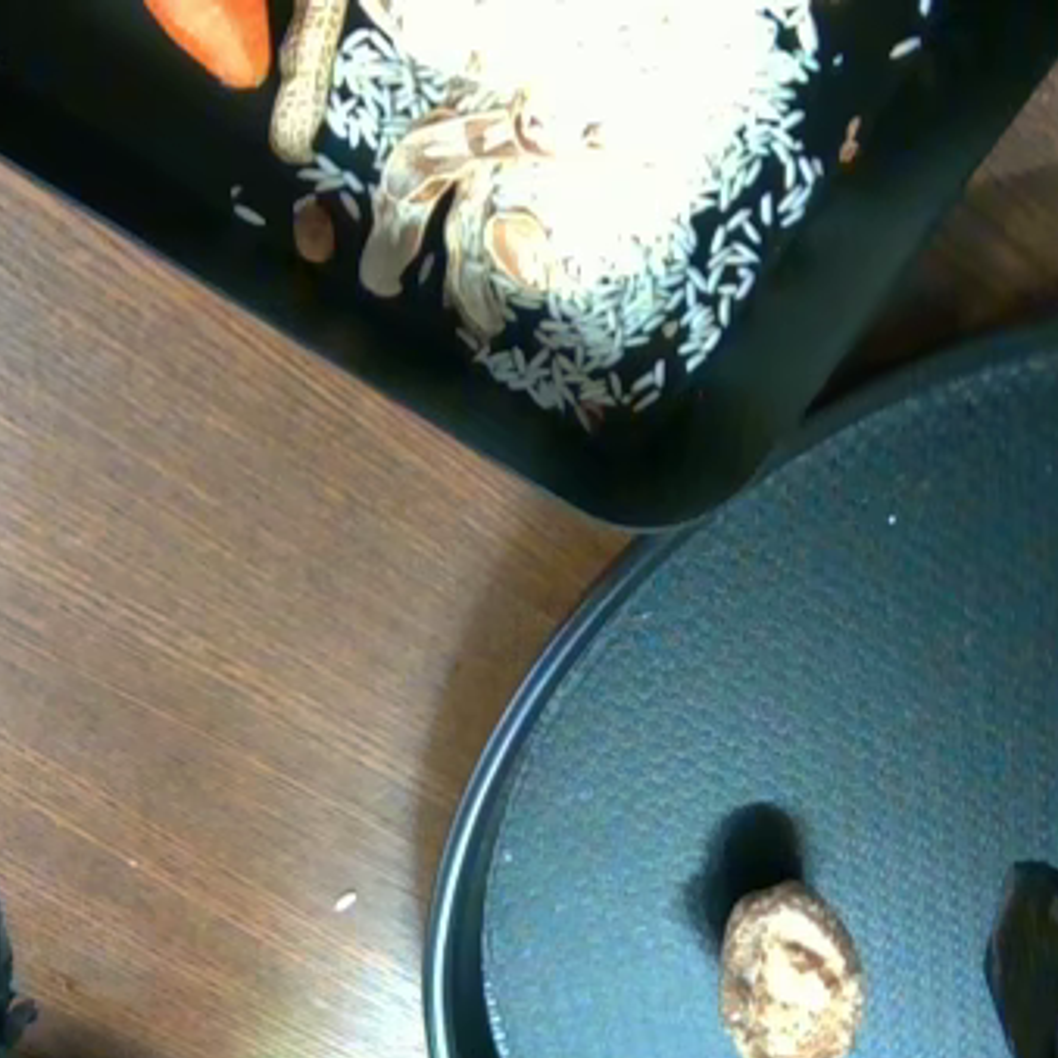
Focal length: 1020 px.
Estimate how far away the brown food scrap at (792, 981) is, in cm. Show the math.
Physical size ≈ 3.7 cm
Edge pixels: (719, 981), (862, 981)
Size in the image = 862 - 719 = 143 px
Depth = focal length · physical size / size in the image = 1020 · 3.7 / 143 = 26.4 cm
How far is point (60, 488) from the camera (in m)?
0.229
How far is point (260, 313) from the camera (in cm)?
17.8
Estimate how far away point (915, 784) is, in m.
0.270
